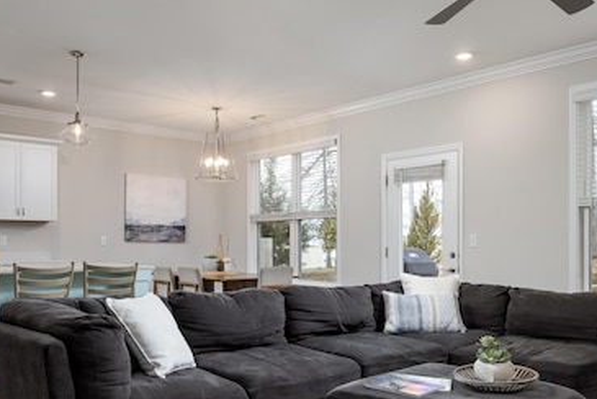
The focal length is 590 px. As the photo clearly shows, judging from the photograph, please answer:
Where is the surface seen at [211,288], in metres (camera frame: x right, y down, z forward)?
(-0.97, 1.00, 6.51)

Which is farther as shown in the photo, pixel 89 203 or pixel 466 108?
pixel 89 203

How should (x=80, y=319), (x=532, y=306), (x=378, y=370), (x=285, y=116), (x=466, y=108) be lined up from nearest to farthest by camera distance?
(x=80, y=319), (x=378, y=370), (x=532, y=306), (x=466, y=108), (x=285, y=116)

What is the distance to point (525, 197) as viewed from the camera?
519cm

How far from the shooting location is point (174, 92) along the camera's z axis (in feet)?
20.6

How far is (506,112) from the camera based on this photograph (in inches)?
213

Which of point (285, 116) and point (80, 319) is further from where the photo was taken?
point (285, 116)

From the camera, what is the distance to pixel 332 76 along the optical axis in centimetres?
573

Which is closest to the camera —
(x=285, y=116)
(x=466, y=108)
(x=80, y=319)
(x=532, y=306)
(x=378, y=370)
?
(x=80, y=319)

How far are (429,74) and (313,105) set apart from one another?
1595mm

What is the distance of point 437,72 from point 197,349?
3.57 metres

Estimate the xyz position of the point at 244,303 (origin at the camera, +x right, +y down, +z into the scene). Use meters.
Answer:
(-0.34, 0.67, 3.70)

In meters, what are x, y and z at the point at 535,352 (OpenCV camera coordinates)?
(1.48, 0.96, 3.60)

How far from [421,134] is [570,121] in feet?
4.93

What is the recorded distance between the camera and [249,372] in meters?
2.95

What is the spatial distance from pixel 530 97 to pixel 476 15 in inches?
53.1

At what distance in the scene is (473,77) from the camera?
5.63 meters

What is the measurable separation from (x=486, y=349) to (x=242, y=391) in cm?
117

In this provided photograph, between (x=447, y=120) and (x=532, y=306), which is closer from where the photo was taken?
(x=532, y=306)

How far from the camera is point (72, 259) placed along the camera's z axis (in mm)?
7255

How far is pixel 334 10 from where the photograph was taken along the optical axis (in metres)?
4.18

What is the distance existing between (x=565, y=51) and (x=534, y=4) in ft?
3.70

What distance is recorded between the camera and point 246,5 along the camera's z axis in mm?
4097
